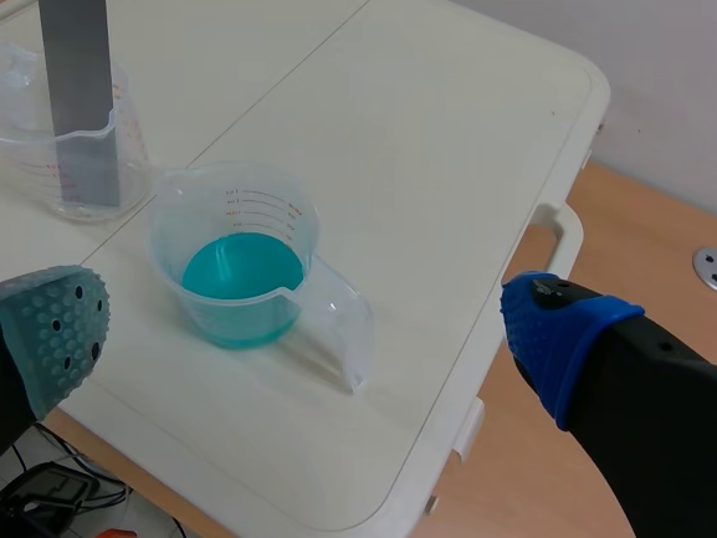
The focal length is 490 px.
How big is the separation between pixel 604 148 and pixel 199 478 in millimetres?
739

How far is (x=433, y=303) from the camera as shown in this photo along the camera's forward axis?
0.353m

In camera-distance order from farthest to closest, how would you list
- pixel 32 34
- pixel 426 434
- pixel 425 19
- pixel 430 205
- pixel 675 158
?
1. pixel 675 158
2. pixel 425 19
3. pixel 32 34
4. pixel 430 205
5. pixel 426 434

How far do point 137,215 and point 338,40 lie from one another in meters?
0.271

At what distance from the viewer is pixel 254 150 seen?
40.2 cm

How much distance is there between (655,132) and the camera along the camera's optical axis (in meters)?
0.698

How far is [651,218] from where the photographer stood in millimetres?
719

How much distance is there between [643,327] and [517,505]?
458mm

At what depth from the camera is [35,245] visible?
0.334m

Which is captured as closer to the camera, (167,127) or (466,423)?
(466,423)

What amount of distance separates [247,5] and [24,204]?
29.9cm

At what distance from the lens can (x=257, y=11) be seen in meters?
0.496

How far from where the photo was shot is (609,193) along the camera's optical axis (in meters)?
0.735

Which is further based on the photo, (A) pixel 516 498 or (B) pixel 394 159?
(A) pixel 516 498

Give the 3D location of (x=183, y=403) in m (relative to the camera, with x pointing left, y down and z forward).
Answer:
(0.108, 0.083, 0.296)

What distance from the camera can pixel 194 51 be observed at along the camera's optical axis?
17.90 inches

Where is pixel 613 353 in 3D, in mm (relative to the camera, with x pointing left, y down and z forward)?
(-43, 14, 82)

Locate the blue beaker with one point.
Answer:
[239, 273]

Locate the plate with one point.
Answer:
(76, 95)
